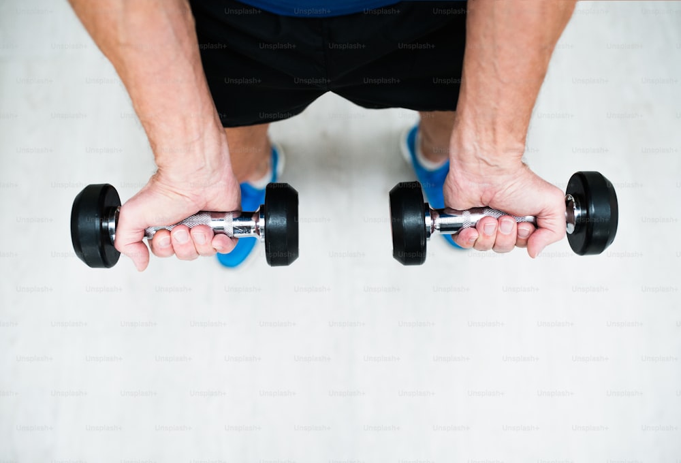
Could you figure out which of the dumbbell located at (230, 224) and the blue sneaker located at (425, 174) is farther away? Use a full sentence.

Of the dumbbell located at (230, 224) and the blue sneaker located at (425, 174), the one farther from the camera is the blue sneaker.

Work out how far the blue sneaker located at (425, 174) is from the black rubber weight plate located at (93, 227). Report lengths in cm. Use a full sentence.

In the real scene, the blue sneaker located at (425, 174) and the black rubber weight plate located at (93, 227) are separated by 52.9 cm, point to point.

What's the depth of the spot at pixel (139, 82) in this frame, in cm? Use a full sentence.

The camera sees the spot at pixel (139, 82) at a depth of 81.0 cm.

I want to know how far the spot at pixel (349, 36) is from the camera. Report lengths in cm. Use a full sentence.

Relative to the camera, the spot at pixel (349, 36) sits at a depth of 87.6 cm.

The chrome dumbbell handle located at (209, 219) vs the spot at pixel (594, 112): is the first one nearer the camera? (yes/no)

yes

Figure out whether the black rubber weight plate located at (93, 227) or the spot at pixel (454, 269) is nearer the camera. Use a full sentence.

The nearer to the camera, of the spot at pixel (454, 269) and the black rubber weight plate located at (93, 227), is the black rubber weight plate located at (93, 227).

